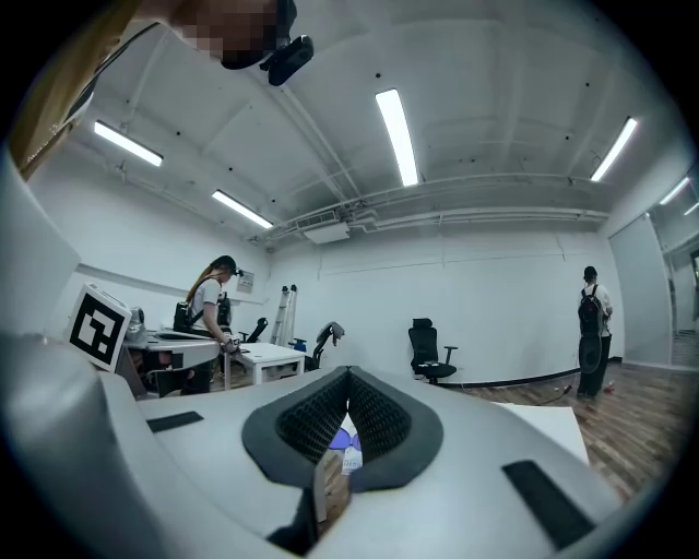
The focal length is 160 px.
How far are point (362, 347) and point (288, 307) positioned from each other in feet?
6.114

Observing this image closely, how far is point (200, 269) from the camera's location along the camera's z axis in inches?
108.05

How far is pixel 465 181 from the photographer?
220.2 cm

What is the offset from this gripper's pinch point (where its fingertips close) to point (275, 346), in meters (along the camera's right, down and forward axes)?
(-0.874, 0.692, 1.710)

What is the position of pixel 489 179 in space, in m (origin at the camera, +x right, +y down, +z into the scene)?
(2.416, -1.809, 2.029)

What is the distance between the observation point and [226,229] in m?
3.255

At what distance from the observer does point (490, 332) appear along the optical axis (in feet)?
6.918

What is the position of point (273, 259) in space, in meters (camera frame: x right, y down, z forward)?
(-2.173, -0.730, 4.464)

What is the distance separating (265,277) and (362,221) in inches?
118.90

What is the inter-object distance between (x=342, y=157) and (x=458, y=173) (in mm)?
2152

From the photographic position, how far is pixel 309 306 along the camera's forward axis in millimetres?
3585

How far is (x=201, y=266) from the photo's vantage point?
2761 millimetres

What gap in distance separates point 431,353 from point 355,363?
137.1 centimetres

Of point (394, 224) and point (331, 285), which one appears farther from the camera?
point (331, 285)

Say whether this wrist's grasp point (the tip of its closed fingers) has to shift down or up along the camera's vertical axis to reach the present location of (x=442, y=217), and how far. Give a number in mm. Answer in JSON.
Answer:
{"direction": "up", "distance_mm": 1160}

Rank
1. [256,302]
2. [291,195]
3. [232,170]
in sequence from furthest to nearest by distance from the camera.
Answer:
[256,302] > [291,195] > [232,170]

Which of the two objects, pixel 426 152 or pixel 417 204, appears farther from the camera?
pixel 417 204

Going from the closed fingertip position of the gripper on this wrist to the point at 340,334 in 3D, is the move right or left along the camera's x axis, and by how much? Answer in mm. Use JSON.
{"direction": "left", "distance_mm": 139}

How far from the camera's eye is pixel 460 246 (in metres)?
2.587

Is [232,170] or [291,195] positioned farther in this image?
[291,195]

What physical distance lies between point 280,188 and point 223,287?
248.2 centimetres

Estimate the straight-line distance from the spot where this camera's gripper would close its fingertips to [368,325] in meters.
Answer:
2.977

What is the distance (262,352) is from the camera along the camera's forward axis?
1452 mm

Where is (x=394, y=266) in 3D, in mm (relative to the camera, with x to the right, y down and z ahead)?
(855, -332, 3020)

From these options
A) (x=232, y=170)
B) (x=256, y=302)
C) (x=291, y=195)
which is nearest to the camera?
(x=232, y=170)

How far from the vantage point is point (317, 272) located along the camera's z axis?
3.715 m

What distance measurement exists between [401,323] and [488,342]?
1501mm
